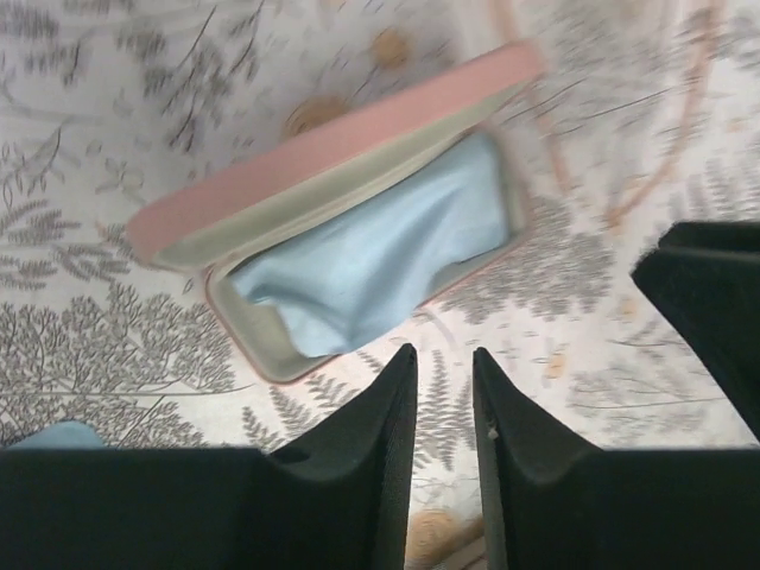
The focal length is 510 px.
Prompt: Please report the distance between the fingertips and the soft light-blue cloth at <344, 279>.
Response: 11.9 cm

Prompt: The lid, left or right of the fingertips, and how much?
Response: 3.4 cm left

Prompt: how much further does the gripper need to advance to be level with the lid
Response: 6.1 cm

